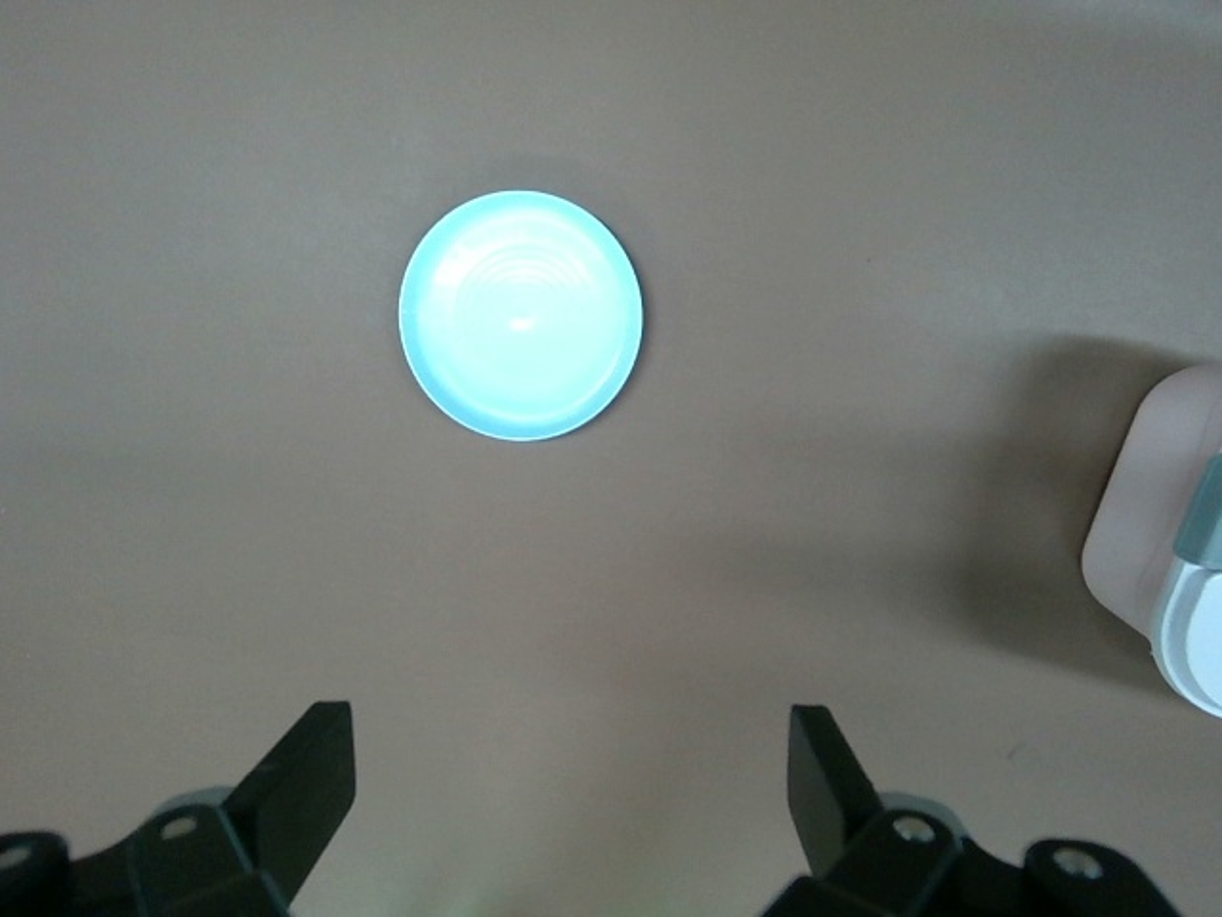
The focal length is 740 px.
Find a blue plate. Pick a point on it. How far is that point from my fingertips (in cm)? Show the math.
Where the fingertips would meet: at (570, 746), depth: about 16.4 cm
Blue plate: at (524, 314), depth: about 56.6 cm
Ahead = object depth - fingertip depth = 56.6 - 16.4 = 40.2 cm
Right of the fingertips: about -6.1 cm
Down from the fingertips: about -17.9 cm
Total distance = sqrt(ahead^2 + right^2 + down^2) = sqrt(40.2^2 + (-6.1)^2 + (-17.9)^2) = 44.4 cm
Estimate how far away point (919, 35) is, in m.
0.52
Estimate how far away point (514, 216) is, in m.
0.55
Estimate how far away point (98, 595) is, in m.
0.64
